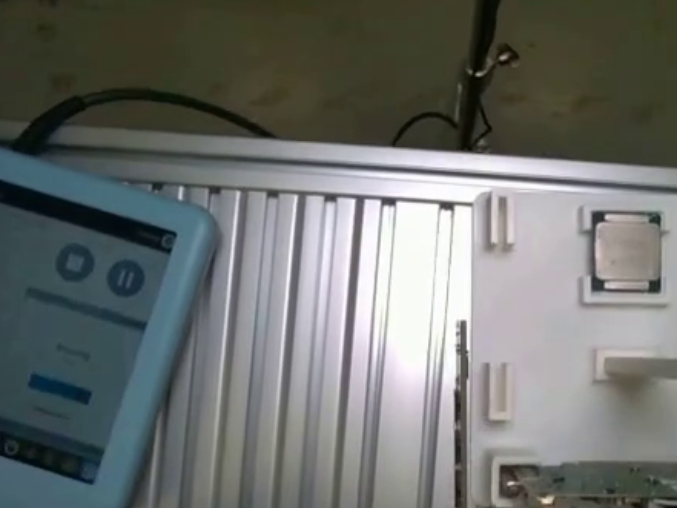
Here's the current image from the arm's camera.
Would the processor chip at pixel (627,240) make it through a 6 cm-wide passage? True or false?
true
Tell me the distance between the camera and the processor chip at pixel (627,240).
It's roughly 38.9 cm from the lens.
